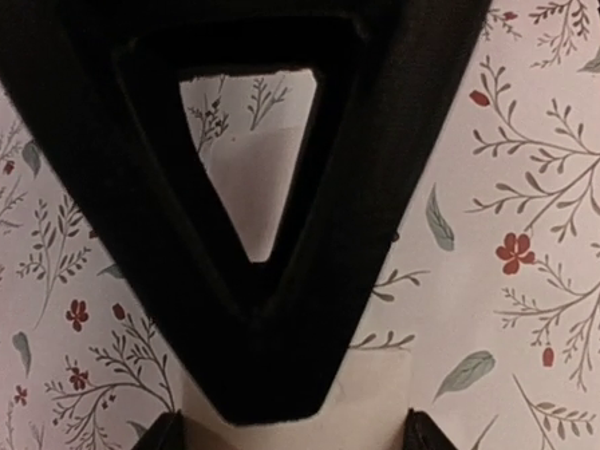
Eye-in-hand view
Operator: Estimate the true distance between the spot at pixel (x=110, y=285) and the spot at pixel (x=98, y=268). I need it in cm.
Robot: 1.4cm
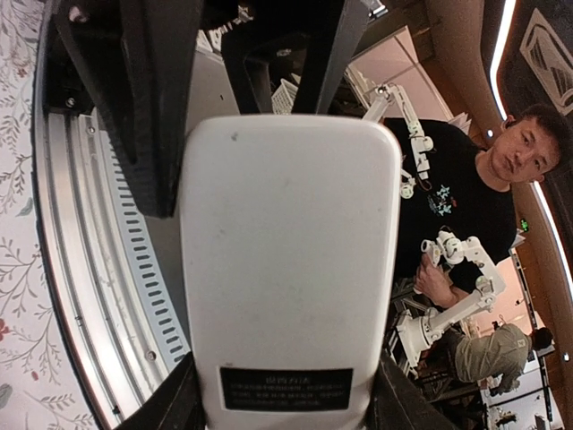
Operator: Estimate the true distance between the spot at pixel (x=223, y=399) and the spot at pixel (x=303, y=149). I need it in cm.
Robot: 7.3cm
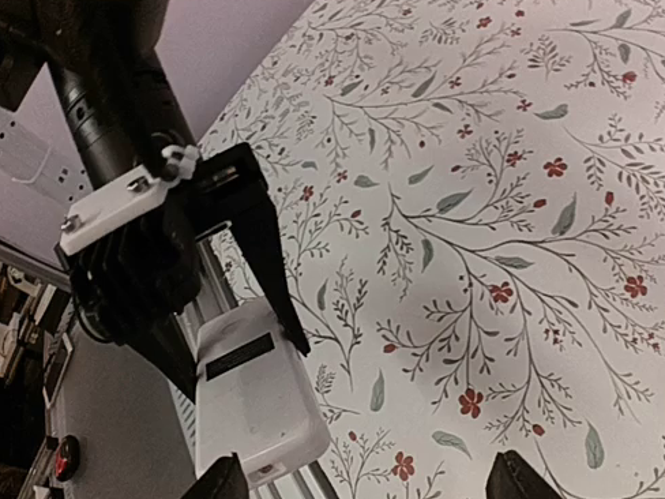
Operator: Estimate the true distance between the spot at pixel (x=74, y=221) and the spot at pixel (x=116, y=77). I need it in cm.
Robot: 6.2cm
